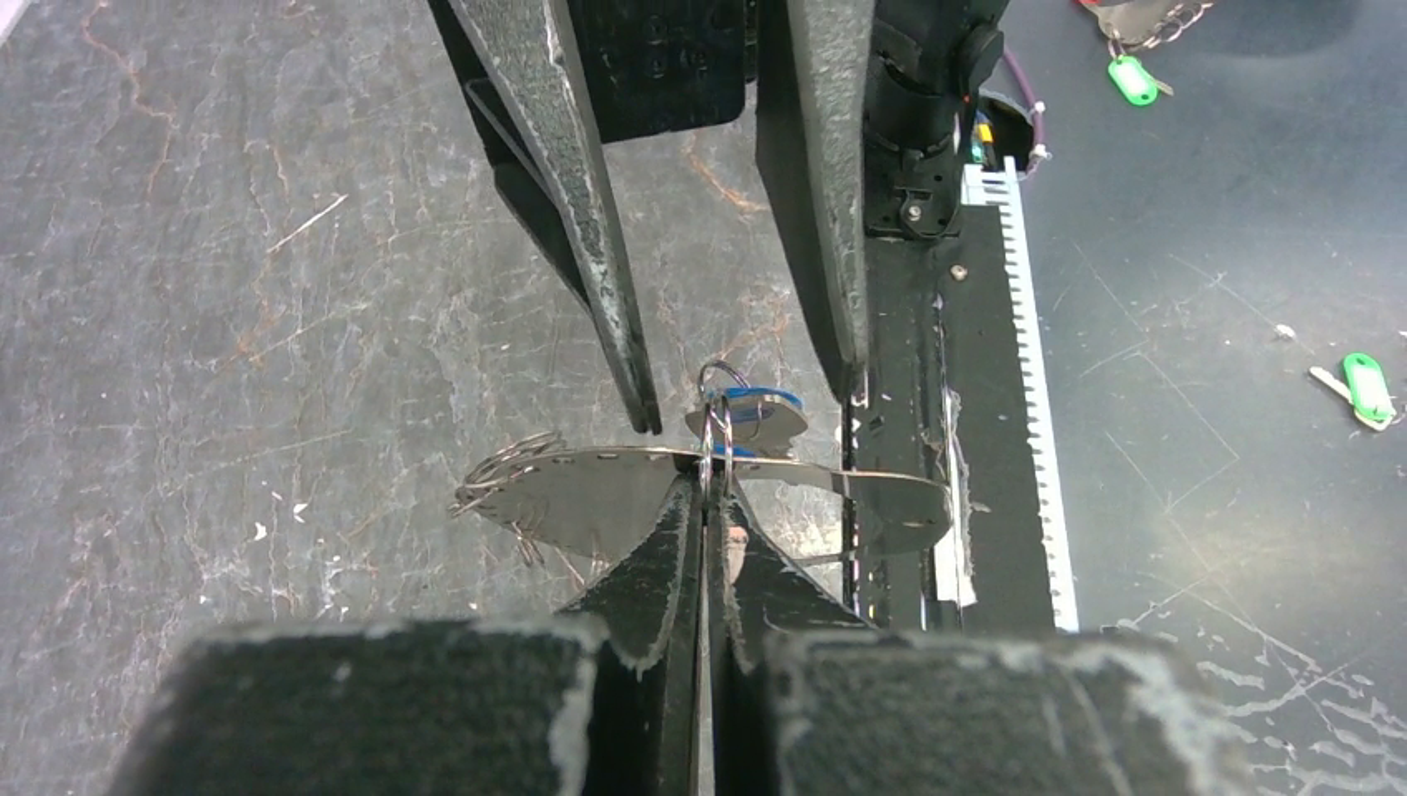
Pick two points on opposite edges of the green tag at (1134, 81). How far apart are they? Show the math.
Real span: about 4.9 cm
Opposite edges: (1116, 56), (1151, 103)
Span in pixels = sqrt((1151 - 1116)^2 + (103 - 56)^2) = 59 px
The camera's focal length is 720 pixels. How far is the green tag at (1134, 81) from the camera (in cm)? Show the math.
Depth = focal length * real span / span in pixels = 720 * 4.9 / 59 = 59.8 cm
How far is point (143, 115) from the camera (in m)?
0.564
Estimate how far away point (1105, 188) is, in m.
0.532
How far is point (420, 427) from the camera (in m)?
0.455
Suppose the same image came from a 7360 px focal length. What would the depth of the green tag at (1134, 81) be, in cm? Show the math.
Depth = focal length * real span / span in pixels = 7360 * 4.9 / 59 = 611.3 cm
